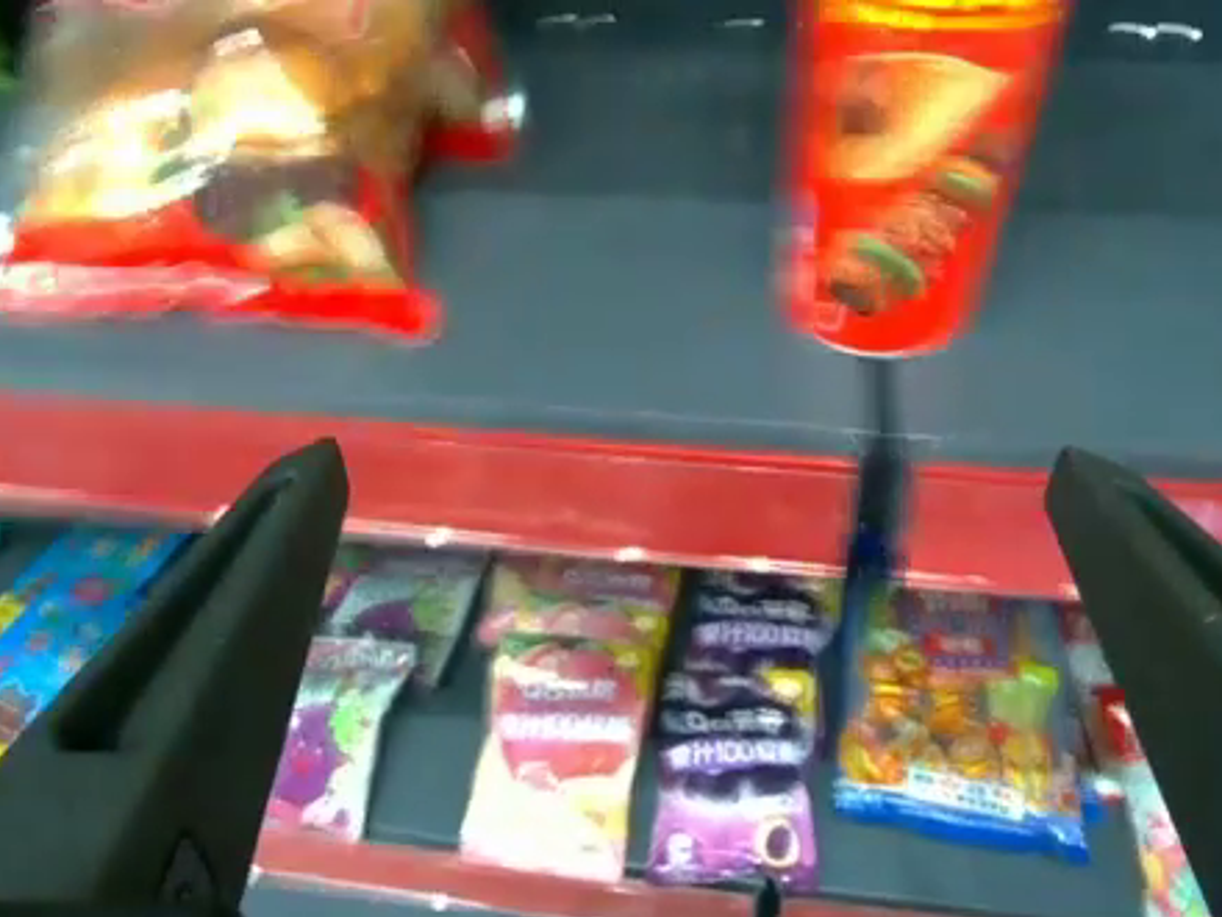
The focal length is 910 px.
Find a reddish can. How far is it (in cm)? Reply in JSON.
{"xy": [923, 79], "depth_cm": 23.5}
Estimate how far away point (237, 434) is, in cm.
30.7
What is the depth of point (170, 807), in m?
0.079
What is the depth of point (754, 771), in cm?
62.7
